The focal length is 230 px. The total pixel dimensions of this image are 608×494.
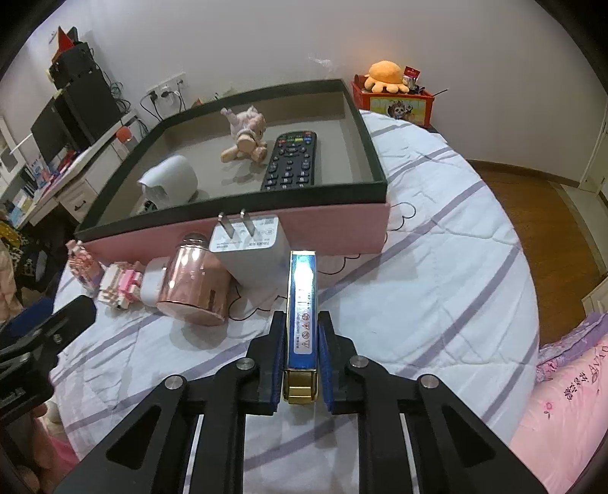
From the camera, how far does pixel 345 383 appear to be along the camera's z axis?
7.1 cm

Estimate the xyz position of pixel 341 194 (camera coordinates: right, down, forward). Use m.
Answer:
(0.022, -0.035, 0.119)

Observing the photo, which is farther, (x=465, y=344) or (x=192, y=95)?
(x=192, y=95)

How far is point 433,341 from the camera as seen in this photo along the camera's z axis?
0.116m

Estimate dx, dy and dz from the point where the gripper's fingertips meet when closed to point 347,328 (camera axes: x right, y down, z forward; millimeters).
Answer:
(27, 3, 3)

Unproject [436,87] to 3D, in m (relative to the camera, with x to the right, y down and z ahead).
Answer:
(0.701, -0.885, 0.794)

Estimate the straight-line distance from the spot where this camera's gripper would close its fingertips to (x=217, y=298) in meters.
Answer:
0.053

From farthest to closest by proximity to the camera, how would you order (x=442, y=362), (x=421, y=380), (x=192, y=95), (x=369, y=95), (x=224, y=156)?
(x=192, y=95), (x=369, y=95), (x=224, y=156), (x=442, y=362), (x=421, y=380)

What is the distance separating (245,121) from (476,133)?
4.943 ft

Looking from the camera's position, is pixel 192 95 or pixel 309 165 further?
pixel 192 95

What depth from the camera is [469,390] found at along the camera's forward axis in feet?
0.307

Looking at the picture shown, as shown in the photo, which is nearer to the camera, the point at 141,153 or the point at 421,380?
the point at 421,380

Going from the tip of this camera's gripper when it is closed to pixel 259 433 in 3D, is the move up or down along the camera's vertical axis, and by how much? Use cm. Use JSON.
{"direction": "down", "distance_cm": 6.0}

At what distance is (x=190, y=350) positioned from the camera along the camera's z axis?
139 millimetres

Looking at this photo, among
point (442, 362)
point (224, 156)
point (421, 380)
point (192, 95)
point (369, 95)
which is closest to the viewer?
point (421, 380)

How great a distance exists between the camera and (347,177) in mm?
200

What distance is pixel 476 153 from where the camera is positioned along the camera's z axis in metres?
1.092

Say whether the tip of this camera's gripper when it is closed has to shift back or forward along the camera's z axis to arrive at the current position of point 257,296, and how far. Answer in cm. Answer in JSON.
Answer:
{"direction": "forward", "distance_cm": 2.5}

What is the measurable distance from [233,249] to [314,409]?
0.098 m

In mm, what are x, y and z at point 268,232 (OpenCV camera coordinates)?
(-17, -15, 122)

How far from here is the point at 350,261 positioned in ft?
0.513

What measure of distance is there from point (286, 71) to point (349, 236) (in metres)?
1.078

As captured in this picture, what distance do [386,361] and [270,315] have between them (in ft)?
0.249

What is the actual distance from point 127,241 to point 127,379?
0.113m

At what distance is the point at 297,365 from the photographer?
0.098 meters

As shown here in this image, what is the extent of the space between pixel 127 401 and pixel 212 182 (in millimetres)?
226

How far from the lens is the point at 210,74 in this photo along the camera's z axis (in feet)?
2.574
